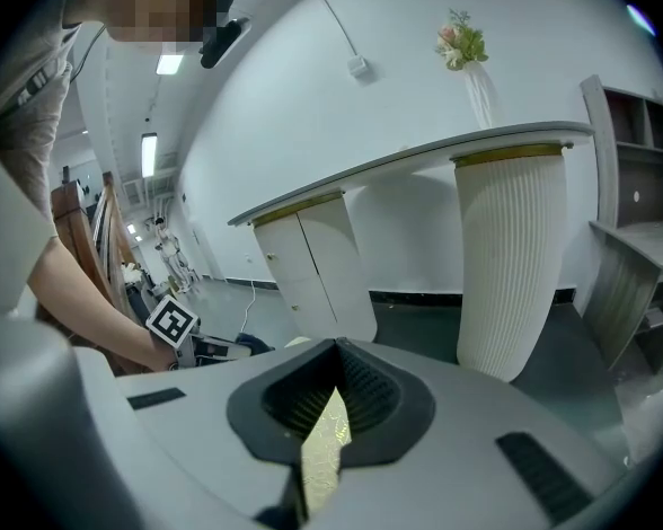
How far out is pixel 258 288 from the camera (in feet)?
6.793

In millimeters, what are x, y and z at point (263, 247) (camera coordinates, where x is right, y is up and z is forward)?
(-247, 62, 594)

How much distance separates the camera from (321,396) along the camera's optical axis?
9.2 cm

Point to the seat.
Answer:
(327, 443)

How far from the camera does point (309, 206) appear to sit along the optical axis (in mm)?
524

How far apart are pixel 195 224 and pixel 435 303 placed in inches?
143.64

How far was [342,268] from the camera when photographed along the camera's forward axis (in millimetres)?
634

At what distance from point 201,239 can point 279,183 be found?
2549 millimetres

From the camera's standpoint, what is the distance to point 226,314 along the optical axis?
171.6 cm

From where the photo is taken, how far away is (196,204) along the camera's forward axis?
2.234 meters

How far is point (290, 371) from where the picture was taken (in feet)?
0.230

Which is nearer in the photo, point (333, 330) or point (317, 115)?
point (333, 330)

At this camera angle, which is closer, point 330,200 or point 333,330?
point 330,200

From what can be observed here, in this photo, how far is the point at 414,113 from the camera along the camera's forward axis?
1.784 ft

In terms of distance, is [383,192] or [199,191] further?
[199,191]

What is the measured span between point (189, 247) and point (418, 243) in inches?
183.57

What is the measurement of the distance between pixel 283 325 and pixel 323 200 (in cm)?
106.3

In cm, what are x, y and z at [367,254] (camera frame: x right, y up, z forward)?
(21.1, 6.3, 99.9)
